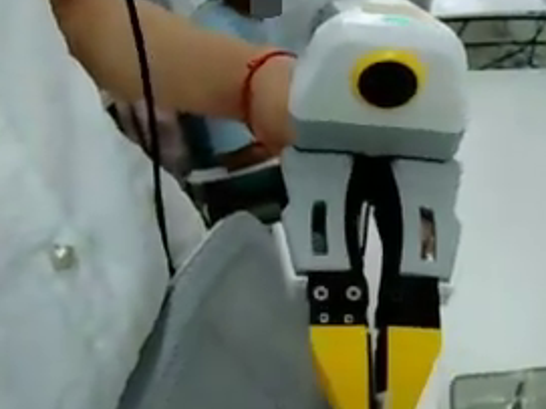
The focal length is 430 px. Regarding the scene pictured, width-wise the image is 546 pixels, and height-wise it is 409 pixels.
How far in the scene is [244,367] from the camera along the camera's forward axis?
0.309 metres

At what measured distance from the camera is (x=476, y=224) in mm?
422

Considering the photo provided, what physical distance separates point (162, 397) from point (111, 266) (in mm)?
96

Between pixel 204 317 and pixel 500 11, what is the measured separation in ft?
2.457

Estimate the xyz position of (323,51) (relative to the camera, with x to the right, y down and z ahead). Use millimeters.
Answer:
(16, -58, 153)

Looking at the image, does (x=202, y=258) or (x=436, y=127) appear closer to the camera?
(x=436, y=127)

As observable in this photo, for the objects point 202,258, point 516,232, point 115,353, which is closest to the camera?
point 115,353

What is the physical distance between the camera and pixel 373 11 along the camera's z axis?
0.151 meters

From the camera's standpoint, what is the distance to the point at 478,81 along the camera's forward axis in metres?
0.677

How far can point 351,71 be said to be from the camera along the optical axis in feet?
0.500

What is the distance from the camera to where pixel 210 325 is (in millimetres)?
296

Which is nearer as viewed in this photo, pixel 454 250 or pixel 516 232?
pixel 454 250

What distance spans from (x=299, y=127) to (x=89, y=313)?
5.27 inches

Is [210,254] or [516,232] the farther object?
[516,232]

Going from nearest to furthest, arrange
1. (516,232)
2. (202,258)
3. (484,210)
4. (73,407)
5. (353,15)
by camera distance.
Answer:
(353,15)
(73,407)
(202,258)
(516,232)
(484,210)

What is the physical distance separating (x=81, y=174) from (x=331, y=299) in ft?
0.488

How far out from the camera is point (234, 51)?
0.283 metres

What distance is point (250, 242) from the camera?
1.080 feet

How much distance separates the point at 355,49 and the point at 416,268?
88mm

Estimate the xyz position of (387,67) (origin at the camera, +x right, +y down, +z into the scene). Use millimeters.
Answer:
(39, -51, 147)

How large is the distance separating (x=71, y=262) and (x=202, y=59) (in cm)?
16.6

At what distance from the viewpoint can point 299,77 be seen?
0.167 metres

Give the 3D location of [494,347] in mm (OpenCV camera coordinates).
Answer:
(184, 120, 309)
